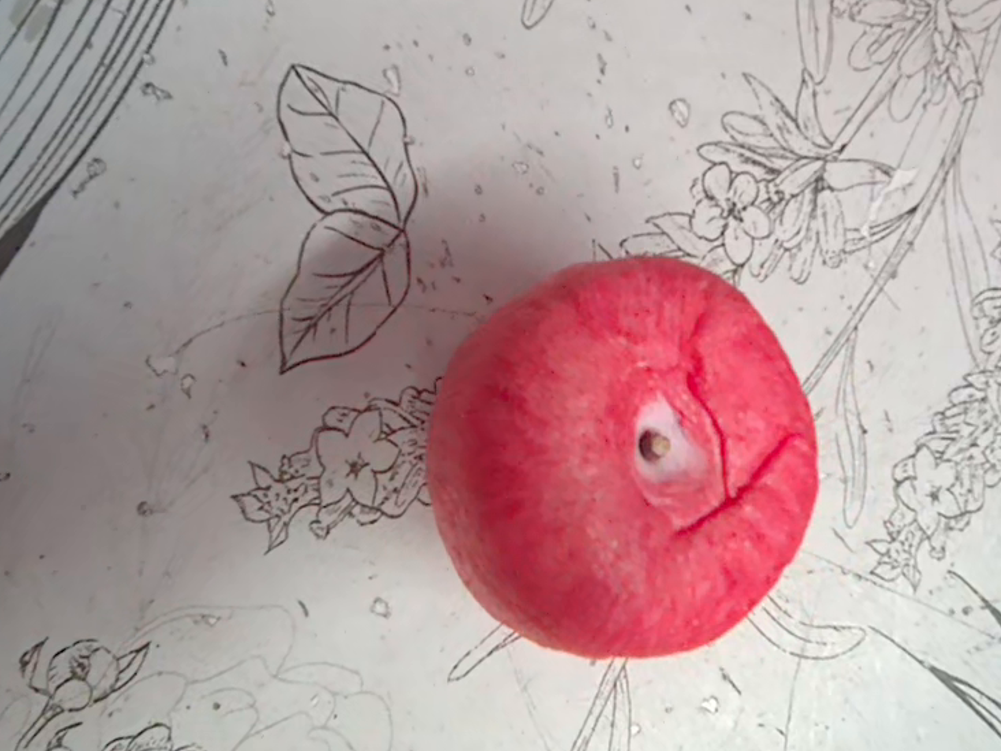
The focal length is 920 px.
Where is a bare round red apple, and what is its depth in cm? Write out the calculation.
Location: (626, 478)
Edge pixels: (534, 288), (710, 641)
Apparent size = √((710 − 534)² + (641 − 288)²) = 394 px
Actual size ≈ 6.4 cm
Depth = focal length × actual size ÷ apparent size = 920 × 6.4 ÷ 394 = 14.9 cm
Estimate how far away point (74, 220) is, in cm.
20.1
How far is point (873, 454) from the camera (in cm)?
23.5
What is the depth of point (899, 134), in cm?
24.2
